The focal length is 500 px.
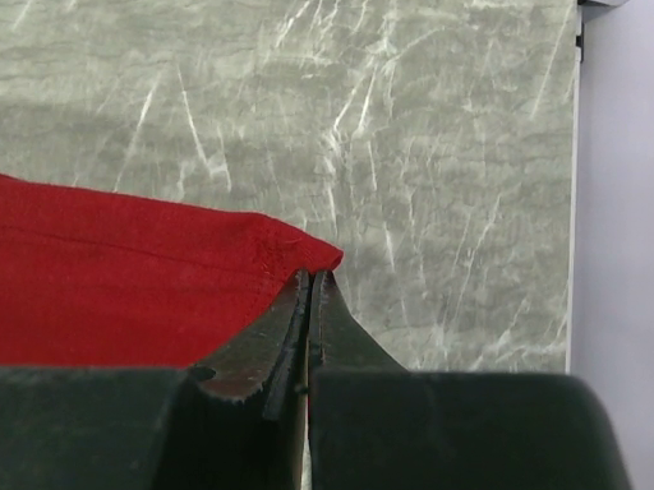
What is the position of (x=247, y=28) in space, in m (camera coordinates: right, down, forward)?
(-0.042, -0.113, 0.258)

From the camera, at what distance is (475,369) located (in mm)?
275

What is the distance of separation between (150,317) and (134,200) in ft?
0.167

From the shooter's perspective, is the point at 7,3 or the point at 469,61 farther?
the point at 469,61

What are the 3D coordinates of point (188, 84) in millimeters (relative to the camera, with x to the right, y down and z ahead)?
(-70, -81, 250)

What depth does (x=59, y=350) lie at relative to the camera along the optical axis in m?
0.214

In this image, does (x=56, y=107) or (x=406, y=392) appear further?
(x=56, y=107)

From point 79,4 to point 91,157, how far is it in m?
0.077

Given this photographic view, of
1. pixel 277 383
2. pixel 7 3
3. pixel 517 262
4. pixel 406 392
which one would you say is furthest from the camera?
pixel 517 262

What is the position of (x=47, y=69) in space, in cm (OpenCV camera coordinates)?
(-13.4, -8.4, 23.6)

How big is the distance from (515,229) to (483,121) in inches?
2.52

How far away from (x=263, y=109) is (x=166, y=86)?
0.161 ft

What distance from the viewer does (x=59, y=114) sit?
9.29 inches

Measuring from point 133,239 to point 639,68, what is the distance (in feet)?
0.988

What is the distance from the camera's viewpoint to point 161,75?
24.7cm

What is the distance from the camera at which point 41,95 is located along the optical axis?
23.5cm

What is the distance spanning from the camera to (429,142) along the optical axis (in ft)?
0.907

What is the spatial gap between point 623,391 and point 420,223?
0.149 metres

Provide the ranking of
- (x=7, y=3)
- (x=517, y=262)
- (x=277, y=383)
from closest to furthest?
(x=277, y=383) < (x=7, y=3) < (x=517, y=262)

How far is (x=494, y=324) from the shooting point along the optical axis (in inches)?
10.98

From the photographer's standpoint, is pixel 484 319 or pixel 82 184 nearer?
pixel 82 184

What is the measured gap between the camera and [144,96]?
0.245 m

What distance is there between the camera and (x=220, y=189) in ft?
0.822
